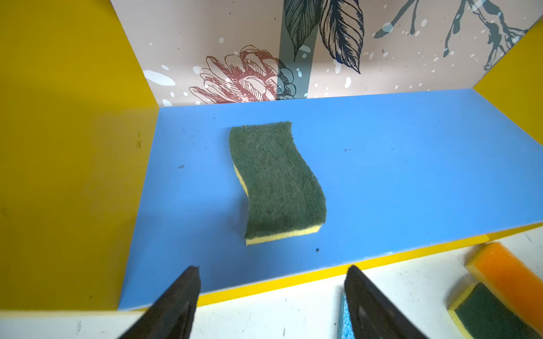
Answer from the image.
Suppose two copies of the orange sponge slid sideways at the same speed in opposite directions. Which way, right or left, is the one that exits the photo last going?
left
If an object at the centre and the orange sponge were listed from left to right, would the orange sponge be listed before or after the centre object?
after
